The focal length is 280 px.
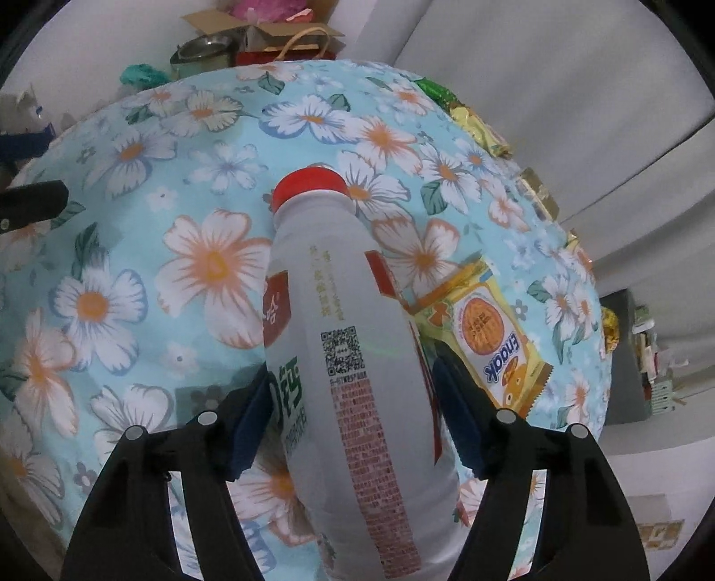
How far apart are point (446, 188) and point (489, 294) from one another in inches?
3.65

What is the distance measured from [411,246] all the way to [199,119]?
0.176 metres

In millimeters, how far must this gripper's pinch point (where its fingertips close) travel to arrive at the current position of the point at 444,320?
59

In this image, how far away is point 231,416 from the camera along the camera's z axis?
7.6 cm

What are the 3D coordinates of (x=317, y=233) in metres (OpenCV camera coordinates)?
(-0.016, -0.027, 0.114)

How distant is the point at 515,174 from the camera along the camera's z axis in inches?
10.73

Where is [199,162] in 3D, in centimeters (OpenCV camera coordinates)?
(-9.4, -8.1, 13.3)

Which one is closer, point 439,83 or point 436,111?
point 436,111

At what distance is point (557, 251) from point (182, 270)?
338 mm

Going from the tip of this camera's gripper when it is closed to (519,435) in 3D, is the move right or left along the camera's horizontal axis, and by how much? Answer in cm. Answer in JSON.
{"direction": "right", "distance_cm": 4.9}

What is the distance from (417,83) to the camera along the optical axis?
0.275 meters

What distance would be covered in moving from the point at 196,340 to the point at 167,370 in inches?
0.80

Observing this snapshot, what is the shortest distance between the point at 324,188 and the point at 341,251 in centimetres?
4.5

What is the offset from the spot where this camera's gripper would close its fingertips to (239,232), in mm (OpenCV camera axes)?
(-61, -70, 2)

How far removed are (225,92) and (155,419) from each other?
0.760 feet

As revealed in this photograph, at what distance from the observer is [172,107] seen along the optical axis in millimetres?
139

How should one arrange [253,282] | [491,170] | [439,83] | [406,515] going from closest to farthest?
1. [406,515]
2. [253,282]
3. [491,170]
4. [439,83]

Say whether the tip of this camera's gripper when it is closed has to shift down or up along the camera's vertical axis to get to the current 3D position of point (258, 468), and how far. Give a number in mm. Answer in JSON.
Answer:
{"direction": "down", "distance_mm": 41}

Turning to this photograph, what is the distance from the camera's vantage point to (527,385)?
0.161 m

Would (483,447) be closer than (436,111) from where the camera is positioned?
Yes

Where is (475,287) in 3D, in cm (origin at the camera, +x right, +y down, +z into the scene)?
(7.8, -0.6, 16.9)

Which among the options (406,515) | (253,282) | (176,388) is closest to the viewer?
(406,515)

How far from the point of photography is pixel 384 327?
9.3cm

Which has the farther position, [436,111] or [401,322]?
[436,111]

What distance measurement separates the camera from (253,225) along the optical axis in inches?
5.32

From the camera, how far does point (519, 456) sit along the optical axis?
0.058 metres

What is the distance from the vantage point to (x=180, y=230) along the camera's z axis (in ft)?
0.389
